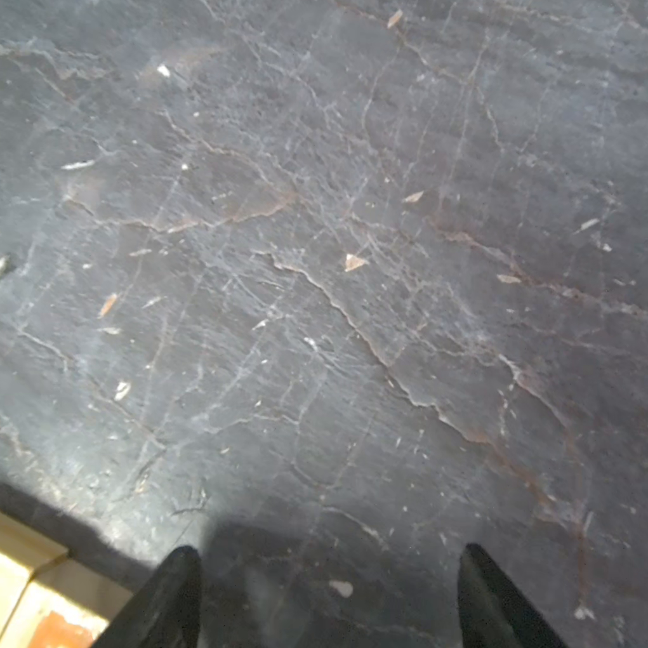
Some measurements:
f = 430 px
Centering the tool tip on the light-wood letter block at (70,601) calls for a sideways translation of 5.6 cm to the left.
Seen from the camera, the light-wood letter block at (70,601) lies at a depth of 9.1 cm.
